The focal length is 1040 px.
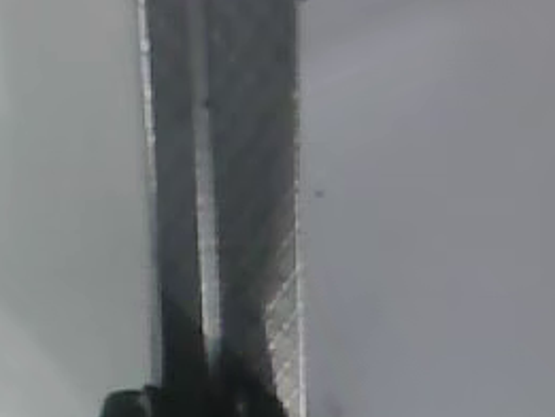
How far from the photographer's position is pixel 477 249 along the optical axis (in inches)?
5.46

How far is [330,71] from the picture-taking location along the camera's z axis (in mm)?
127

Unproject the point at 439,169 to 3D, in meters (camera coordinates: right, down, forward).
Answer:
(0.020, -0.005, 0.135)

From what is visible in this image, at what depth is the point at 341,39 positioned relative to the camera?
12.6 centimetres

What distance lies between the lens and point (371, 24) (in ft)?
0.415

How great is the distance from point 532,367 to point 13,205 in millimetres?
73

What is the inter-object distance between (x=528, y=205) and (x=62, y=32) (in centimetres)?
6.3

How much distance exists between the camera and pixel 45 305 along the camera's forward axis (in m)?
0.141

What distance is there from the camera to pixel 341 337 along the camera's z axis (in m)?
0.139

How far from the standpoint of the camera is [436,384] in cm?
14.3

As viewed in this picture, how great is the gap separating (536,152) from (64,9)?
2.44 inches

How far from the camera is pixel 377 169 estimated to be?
0.437 ft

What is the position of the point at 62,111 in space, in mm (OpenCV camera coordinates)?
(-28, -13, 133)

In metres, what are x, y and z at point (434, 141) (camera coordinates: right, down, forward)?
(0.020, -0.008, 0.133)

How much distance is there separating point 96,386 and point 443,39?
0.217 feet

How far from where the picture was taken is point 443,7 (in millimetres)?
127

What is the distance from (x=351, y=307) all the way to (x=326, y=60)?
0.033 m

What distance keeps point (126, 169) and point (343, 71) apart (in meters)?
0.031
